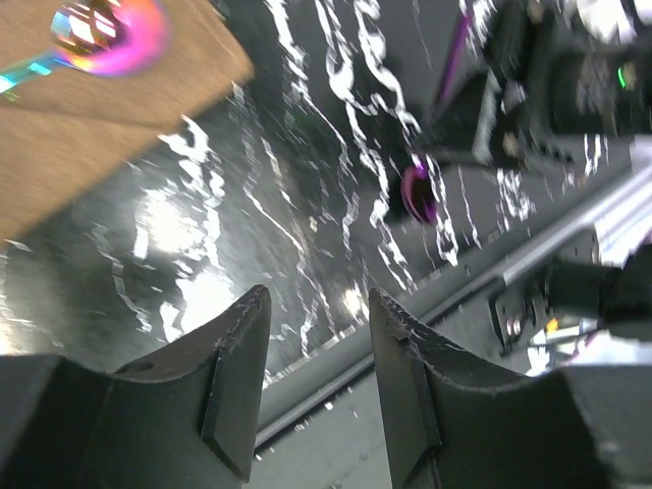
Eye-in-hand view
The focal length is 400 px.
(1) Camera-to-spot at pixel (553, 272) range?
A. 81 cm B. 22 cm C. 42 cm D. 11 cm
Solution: C
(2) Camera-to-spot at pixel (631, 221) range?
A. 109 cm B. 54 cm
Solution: B
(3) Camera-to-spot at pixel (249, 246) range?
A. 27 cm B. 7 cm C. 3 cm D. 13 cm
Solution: A
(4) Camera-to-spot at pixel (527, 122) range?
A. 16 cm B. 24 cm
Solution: B
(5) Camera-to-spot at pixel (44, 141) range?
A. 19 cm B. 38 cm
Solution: A
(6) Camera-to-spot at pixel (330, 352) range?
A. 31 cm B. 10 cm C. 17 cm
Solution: A
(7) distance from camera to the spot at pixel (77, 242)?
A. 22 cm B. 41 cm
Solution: A
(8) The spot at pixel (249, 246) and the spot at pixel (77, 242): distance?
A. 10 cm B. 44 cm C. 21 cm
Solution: A
